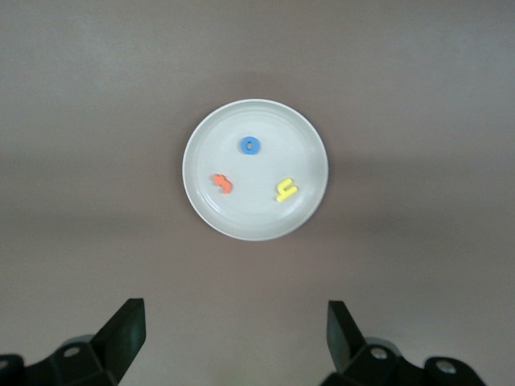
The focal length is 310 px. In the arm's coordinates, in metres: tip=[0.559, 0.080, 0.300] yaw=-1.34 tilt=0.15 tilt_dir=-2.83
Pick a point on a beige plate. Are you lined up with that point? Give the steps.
Beige plate: at (201, 201)
Spot straight below the gripper: (247, 182)
Gap right in the picture ≈ -0.067 m
Gap up in the picture ≈ -0.025 m
Picture right, in the arm's axes = (cos(yaw), sin(yaw)) = (cos(-1.34), sin(-1.34)) = (0.229, -0.973)
Picture up, in the arm's axes = (-sin(yaw), cos(yaw)) = (0.973, 0.229)
Move = gap right × picture right + gap up × picture up = -0.067 × (0.229, -0.973) + (-0.025) × (0.973, 0.229) = (-0.040, 0.059) m
Target = tip + move = (0.559, 0.080) + (-0.040, 0.059) = (0.519, 0.139) m
Length of the move = √((-0.040)² + 0.059²) = 0.071 m
Lined up (within 0.02 m)? 0.071 ≥ 0.02, so no
